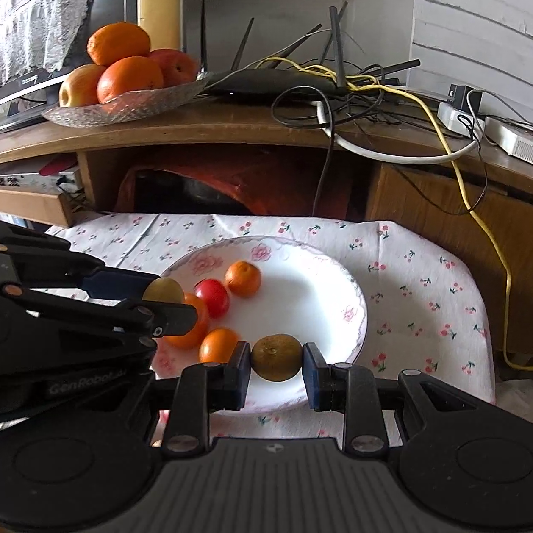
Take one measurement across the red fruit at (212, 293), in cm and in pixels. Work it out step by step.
Real size ≈ 3.3 cm
Endpoints: (203, 279), (224, 313)
Size in the image = √((224 - 203)² + (313 - 279)²) = 40 px
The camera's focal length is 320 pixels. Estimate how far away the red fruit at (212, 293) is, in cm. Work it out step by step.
Depth = focal length · real size / size in the image = 320 · 3.3 / 40 = 26.4 cm
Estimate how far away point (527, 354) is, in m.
0.359
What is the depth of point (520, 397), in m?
0.448
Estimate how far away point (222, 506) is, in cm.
4.0
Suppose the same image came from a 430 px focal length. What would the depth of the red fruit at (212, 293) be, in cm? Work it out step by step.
Depth = focal length · real size / size in the image = 430 · 3.3 / 40 = 35.5 cm
